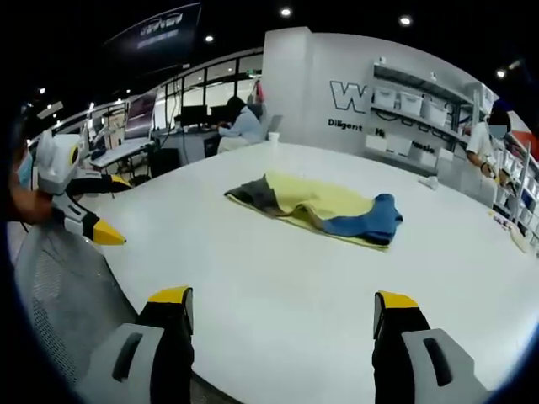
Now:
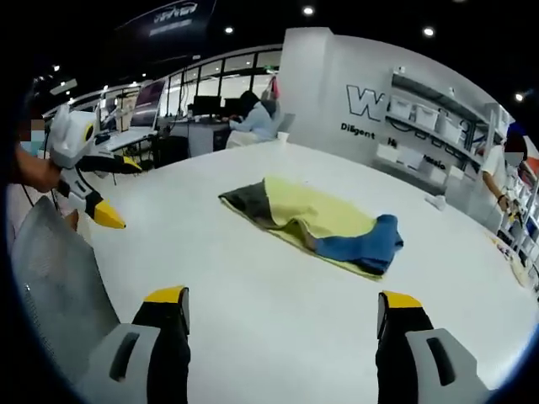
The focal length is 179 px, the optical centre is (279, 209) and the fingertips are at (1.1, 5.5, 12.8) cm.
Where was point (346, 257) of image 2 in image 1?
[353, 233]
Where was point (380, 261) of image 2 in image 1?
[384, 233]
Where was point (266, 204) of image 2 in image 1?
[271, 195]
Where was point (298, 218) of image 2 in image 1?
[304, 203]
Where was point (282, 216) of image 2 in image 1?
[288, 204]
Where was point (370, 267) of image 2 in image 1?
[377, 238]
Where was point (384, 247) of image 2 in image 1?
[385, 221]
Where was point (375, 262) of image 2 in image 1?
[380, 234]
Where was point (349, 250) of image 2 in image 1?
[354, 227]
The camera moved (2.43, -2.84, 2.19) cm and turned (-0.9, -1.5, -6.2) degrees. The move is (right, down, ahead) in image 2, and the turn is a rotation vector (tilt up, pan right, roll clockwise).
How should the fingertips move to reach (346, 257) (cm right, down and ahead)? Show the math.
In image 1: (353, 233)
Lens distortion: too large to triangulate
Depth by eye ≈ 29.1 cm
Right of the camera ≈ 11.8 cm
Down from the camera ≈ 8.4 cm
Offset = (right, down, depth) - fingertips = (11.8, 8.4, 29.1) - (1.1, 5.5, 12.8) = (10.7, 2.9, 16.3) cm
Would closing now pinch that exact spot? no
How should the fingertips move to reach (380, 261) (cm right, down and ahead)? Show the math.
In image 1: (384, 233)
Lens distortion: too large to triangulate
Depth by eye ≈ 27.2 cm
Right of the camera ≈ 17.9 cm
Down from the camera ≈ 9.2 cm
Offset = (right, down, depth) - fingertips = (17.9, 9.2, 27.2) - (1.1, 5.5, 12.8) = (16.8, 3.7, 14.4) cm
Would closing now pinch that exact spot? no
